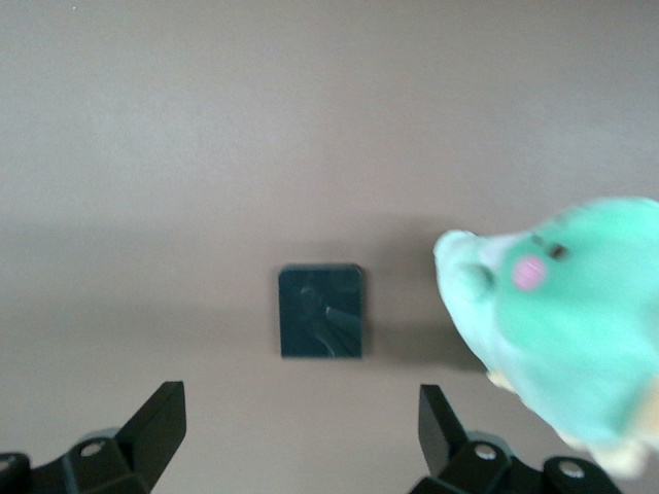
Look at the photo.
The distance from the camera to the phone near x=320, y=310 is 35 centimetres.
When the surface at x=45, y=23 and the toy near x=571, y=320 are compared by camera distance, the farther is the surface at x=45, y=23.
